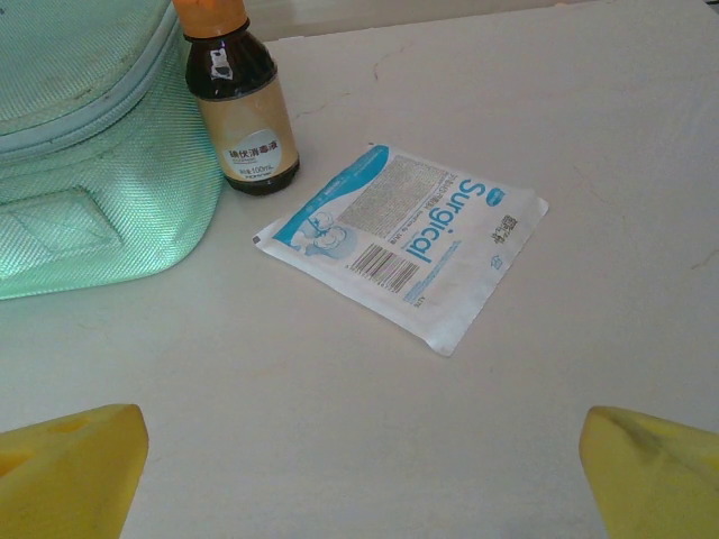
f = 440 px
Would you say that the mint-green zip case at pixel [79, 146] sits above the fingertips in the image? Yes
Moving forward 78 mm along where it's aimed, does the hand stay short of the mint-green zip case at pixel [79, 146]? Yes
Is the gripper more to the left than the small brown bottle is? No
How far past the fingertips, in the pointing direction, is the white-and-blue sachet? About 121 mm
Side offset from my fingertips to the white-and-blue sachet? Right by 20 mm
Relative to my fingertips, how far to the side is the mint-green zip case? Left by 107 mm
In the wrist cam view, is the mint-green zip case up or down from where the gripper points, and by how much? Up by 40 mm
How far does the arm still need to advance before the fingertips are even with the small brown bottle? About 148 mm
